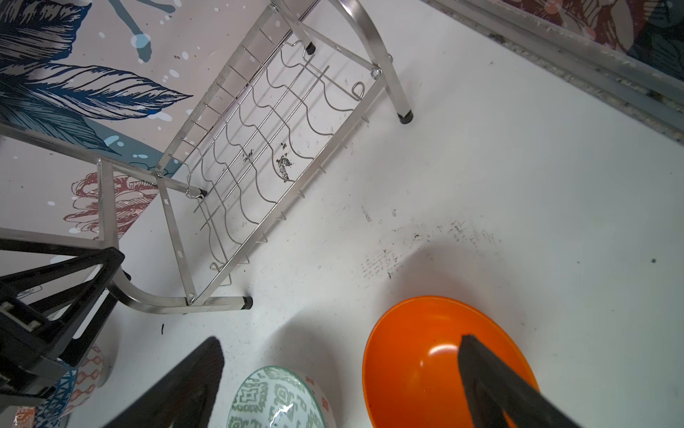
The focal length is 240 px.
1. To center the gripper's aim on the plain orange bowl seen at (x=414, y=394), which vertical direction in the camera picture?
Down.
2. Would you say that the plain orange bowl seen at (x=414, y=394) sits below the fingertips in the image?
Yes.
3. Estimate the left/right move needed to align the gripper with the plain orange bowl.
Right by 6.3 centimetres.
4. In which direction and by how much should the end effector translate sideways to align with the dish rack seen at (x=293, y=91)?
Left by 7.5 centimetres.
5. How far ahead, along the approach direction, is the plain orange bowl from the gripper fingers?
About 5.3 centimetres.
